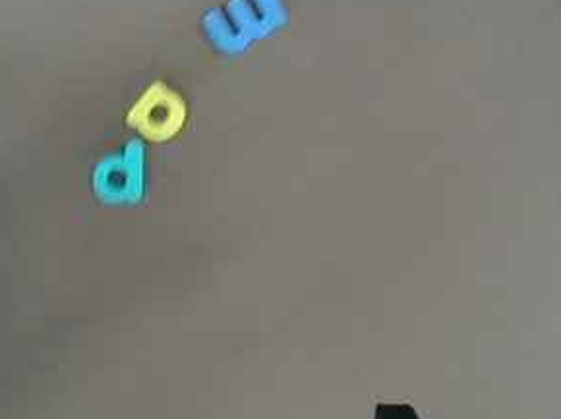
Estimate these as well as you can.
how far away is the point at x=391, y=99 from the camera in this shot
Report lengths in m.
Maybe 0.401 meters.

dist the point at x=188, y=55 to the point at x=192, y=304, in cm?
Somewhere around 14.0 centimeters.

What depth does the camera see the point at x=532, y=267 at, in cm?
Roughly 46.4 centimeters from the viewpoint.

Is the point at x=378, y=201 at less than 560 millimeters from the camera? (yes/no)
Yes.

